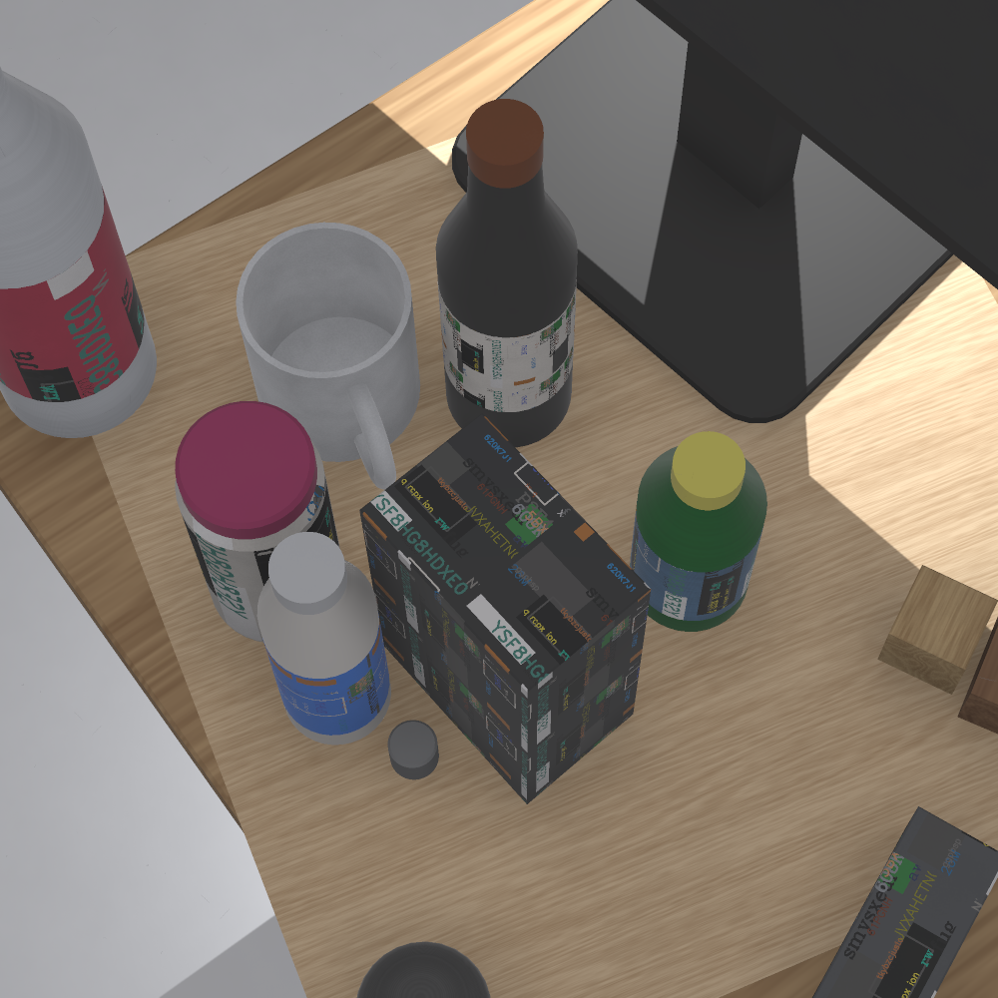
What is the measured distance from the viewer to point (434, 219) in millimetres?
1135

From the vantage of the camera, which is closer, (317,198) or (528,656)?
(528,656)

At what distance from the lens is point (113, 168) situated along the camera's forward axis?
2.085 meters

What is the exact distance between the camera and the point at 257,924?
181.5 centimetres

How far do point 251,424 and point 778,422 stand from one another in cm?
27.8

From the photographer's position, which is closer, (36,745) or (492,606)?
(492,606)

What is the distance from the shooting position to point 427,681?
101.8cm

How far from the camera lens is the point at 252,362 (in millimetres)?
1028

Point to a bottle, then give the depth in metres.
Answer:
[507, 282], 0.947 metres

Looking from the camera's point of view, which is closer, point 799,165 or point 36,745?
point 799,165

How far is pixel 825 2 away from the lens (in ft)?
3.051

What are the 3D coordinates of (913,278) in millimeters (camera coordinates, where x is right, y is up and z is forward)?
(200, 106, 1108)

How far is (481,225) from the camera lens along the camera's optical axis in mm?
927

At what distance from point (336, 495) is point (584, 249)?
0.172 metres

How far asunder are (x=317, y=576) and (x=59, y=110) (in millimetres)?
218

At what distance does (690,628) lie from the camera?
104.6 cm

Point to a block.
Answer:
(937,630)

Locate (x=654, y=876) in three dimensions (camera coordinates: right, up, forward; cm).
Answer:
(6.8, -16.5, 100.6)

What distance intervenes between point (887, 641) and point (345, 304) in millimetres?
301
